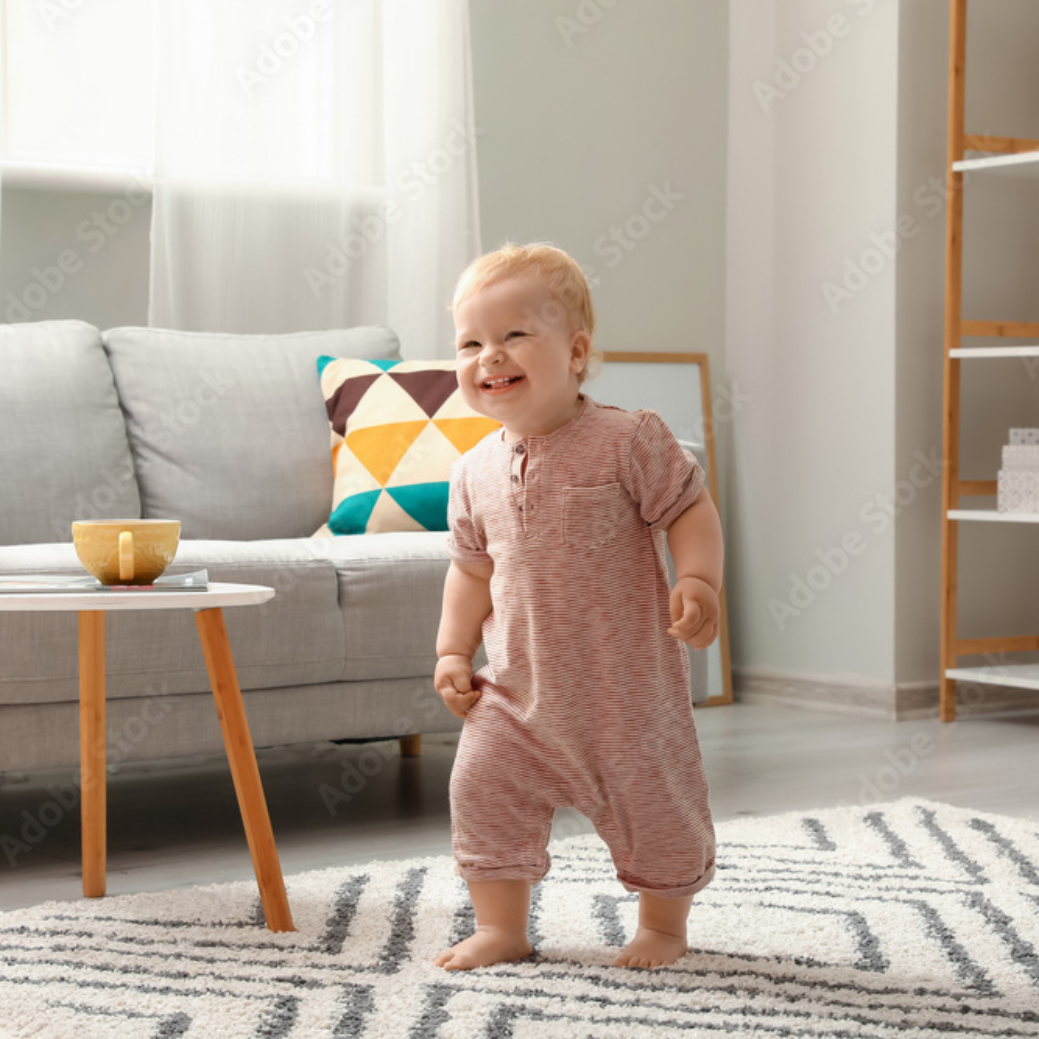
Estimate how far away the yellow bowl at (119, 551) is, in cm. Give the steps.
Edge pixels: (74, 544), (178, 543)
Physical size ~ 11.2 cm
Size in the image = sqrt((178 - 74)**2 + (544 - 543)**2) = 104 px
Focal length ~ 1700 px
Depth = focal length * physical size / size in the image = 1700 * 11.2 / 104 = 183.1 cm
